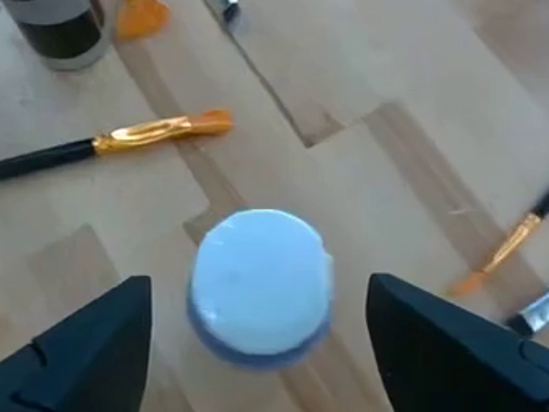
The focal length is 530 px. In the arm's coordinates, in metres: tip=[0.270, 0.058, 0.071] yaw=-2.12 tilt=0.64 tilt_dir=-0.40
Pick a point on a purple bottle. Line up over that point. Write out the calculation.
Purple bottle: pixel (259, 284)
Going straight down, the gripper lands at: (272, 301)
Error right in the image: about -0.002 m
Error up in the image: about 0.001 m
Image right, in the arm's axes = (cos(yaw), sin(yaw)) = (cos(-2.12), sin(-2.12)) = (-0.522, -0.853)
Image up, in the arm's axes = (-sin(yaw), cos(yaw)) = (0.853, -0.522)
Move = error right * image right + error up * image up = -0.002 * (-0.522, -0.853) + 0.001 * (0.853, -0.522) = (0.002, 0.001) m
Goal = tip + move = (0.270, 0.058) + (0.002, 0.001) = (0.272, 0.059) m
Length of the move = sqrt(0.002^2 + 0.001^2) = 0.002 m
Lined up before the move (within 0.02 m)? 0.002 < 0.02, so yes
